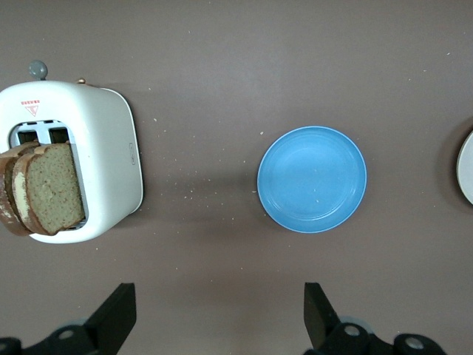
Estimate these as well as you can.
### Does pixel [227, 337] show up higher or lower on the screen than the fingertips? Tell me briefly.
In the camera image, pixel [227, 337] appears lower than the fingertips.

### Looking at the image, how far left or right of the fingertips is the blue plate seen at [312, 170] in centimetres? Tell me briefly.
14.8 cm right.

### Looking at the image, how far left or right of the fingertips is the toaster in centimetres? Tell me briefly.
23.4 cm left.

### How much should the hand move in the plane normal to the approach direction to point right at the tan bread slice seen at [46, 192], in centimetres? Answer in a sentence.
Go 22.0 cm left and 3.2 cm up.

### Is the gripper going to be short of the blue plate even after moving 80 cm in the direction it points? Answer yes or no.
no

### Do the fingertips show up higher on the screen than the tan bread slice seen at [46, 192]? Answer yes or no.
No.

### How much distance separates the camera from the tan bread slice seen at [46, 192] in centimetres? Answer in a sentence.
I'd say 33.9 cm.

